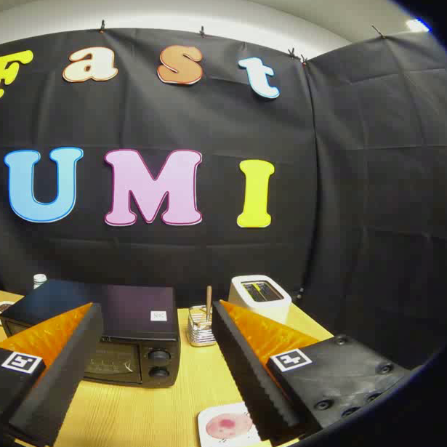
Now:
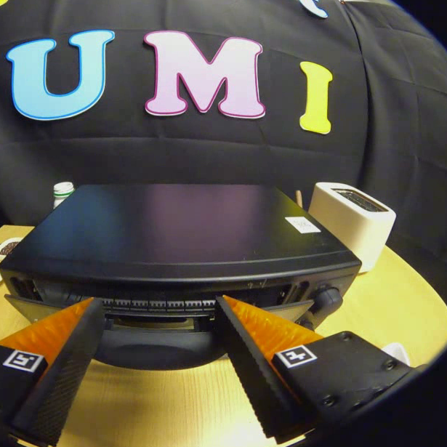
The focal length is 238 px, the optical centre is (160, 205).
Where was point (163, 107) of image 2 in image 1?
[117, 219]
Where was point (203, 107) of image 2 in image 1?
[149, 219]
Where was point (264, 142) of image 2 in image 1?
[202, 243]
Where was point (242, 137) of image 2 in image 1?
[183, 240]
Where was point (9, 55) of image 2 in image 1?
[6, 159]
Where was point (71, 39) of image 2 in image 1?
[51, 154]
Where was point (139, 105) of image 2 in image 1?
[100, 215]
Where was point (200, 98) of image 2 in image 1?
[147, 211]
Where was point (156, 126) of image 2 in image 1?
[114, 233]
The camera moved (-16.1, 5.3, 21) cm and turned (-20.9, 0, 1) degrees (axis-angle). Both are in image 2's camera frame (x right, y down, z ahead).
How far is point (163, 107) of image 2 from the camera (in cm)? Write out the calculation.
In image 1: (117, 219)
Lens distortion: too large to triangulate
Depth by eye ~ 59.6 cm
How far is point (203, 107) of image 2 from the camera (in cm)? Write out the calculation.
In image 1: (149, 219)
Lens distortion: too large to triangulate
Depth by eye ~ 60.5 cm
